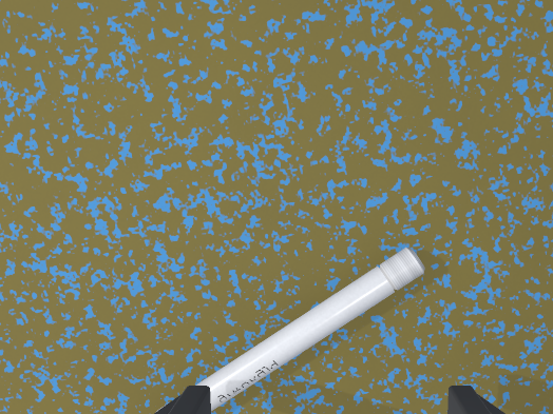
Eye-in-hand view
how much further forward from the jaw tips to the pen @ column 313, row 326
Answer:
0.3 inches
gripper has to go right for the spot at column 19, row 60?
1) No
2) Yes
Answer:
1)
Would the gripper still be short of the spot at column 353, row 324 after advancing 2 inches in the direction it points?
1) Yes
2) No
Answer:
2)
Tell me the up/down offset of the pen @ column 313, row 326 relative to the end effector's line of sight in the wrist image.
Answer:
Up 0.8 inches
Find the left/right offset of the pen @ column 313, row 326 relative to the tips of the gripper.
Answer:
Left 0.2 inches
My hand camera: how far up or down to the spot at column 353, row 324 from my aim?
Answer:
Up 0.6 inches
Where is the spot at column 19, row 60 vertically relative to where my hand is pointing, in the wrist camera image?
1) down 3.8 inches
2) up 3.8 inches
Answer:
2)
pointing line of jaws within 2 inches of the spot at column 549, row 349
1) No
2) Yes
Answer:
1)
